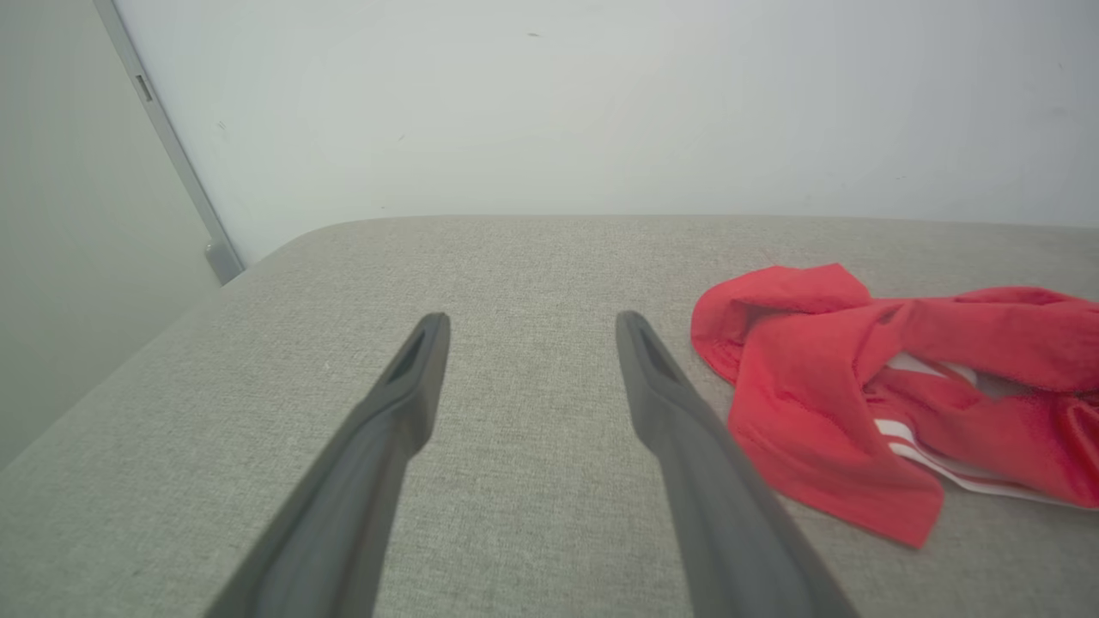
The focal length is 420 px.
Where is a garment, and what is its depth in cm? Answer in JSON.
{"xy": [860, 402], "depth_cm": 15.3}
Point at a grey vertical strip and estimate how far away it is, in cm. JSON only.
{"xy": [223, 258], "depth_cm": 78.3}
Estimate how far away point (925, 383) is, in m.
0.17
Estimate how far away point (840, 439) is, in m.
0.16
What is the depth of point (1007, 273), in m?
0.29
